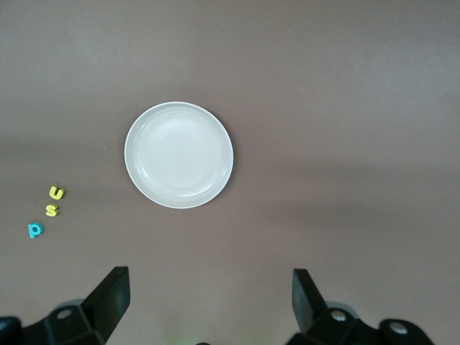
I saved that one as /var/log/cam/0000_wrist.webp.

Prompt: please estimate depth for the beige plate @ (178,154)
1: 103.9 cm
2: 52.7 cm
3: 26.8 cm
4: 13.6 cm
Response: 2

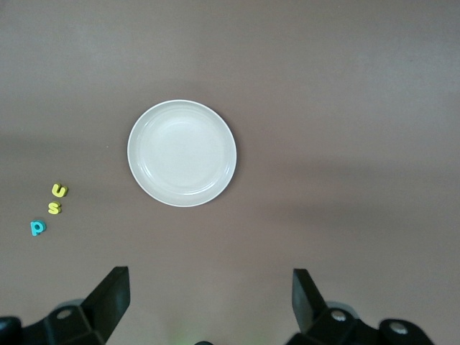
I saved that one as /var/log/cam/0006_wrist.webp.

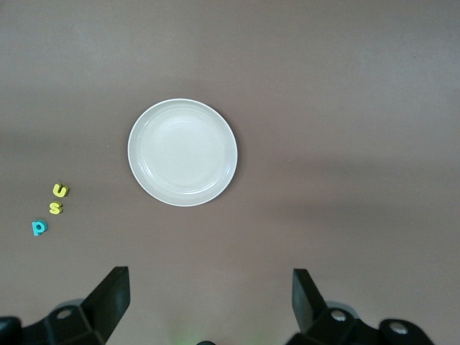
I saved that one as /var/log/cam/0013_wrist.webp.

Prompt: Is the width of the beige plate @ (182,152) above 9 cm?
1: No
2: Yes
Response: 2

